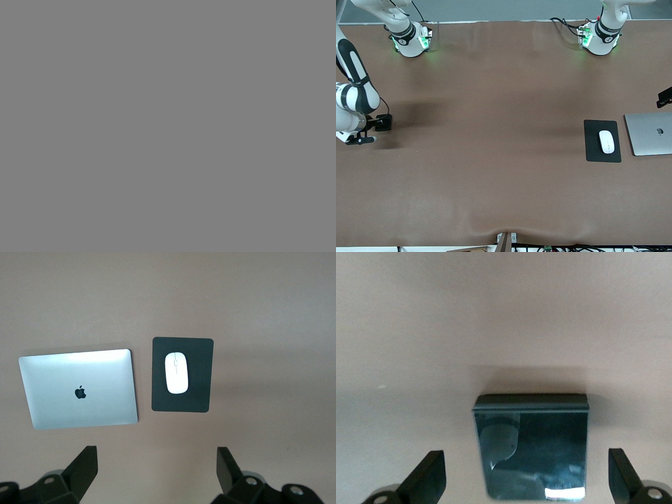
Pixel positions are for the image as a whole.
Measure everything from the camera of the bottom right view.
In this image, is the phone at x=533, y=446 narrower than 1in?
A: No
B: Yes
A

